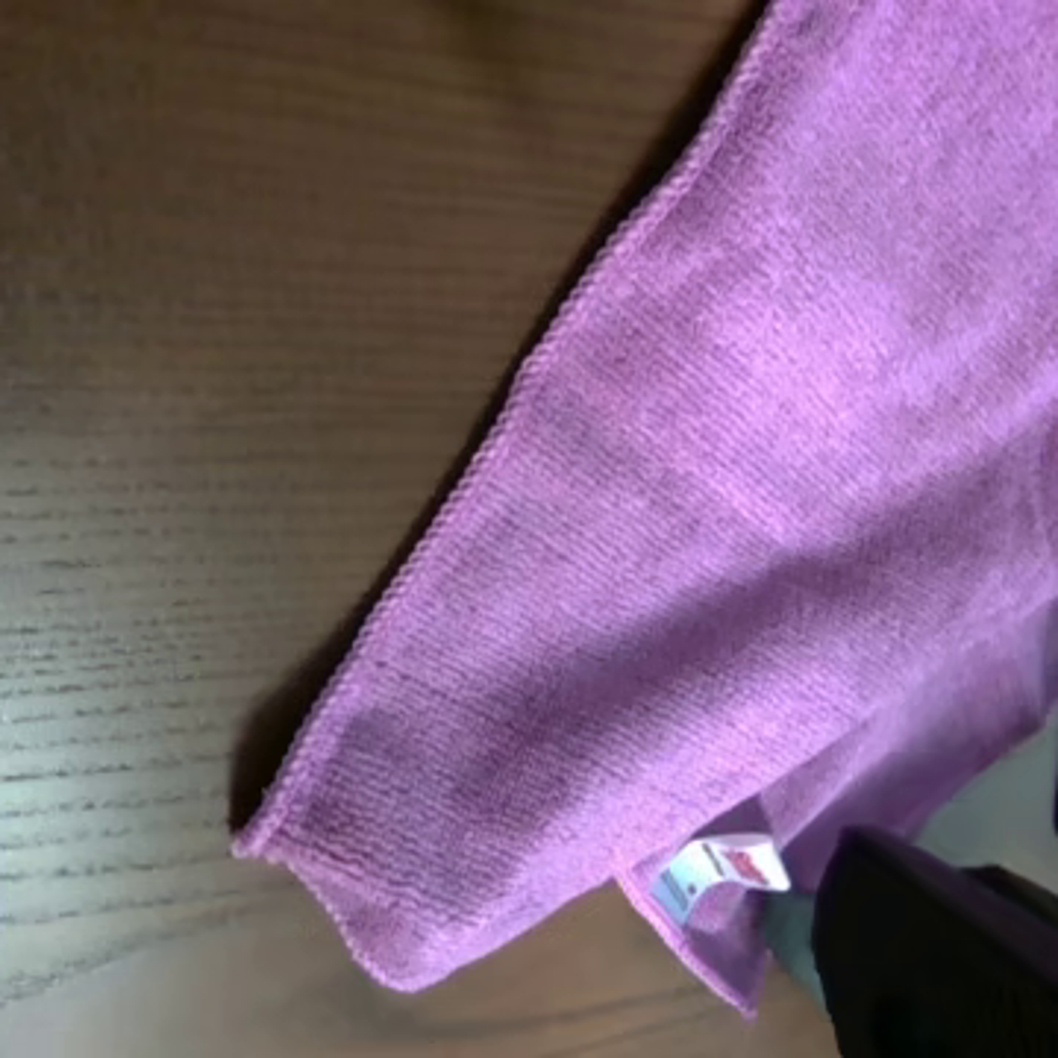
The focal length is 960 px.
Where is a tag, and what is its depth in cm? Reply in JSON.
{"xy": [724, 856], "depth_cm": 26.2}
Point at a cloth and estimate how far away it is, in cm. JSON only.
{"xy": [906, 439], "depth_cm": 23.0}
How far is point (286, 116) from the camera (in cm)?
14.4
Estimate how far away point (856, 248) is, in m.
0.199
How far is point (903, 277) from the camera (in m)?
0.207
